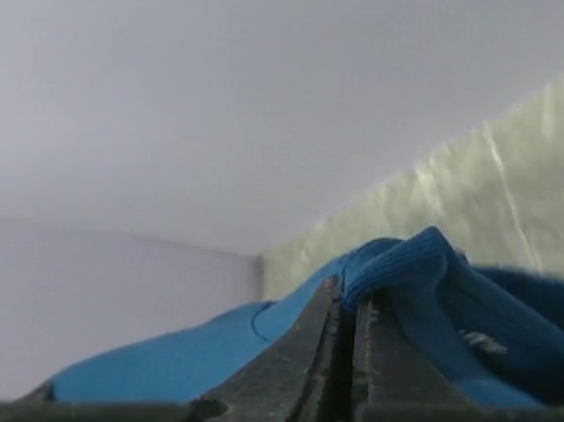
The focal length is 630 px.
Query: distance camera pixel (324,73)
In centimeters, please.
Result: 62.5 cm
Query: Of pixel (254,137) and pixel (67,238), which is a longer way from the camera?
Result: Pixel (67,238)
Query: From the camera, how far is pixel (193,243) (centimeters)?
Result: 110.5 cm
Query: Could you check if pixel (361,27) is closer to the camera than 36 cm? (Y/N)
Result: N
